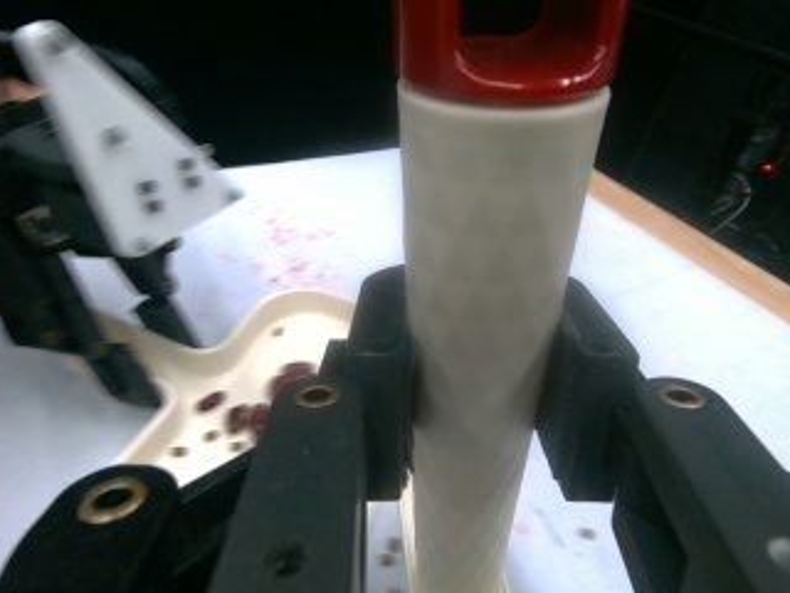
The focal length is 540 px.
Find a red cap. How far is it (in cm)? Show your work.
Pixel: (539, 67)
Opposite edges: (398, 51), (618, 51)
Apparent size = 618 - 398 = 220 px
True size: about 2.6 cm
Distance = focal length * true size / apparent size = 540 * 2.6 / 220 = 6.4 cm
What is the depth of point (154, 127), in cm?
17.9
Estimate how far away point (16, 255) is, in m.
0.196
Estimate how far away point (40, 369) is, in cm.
27.4
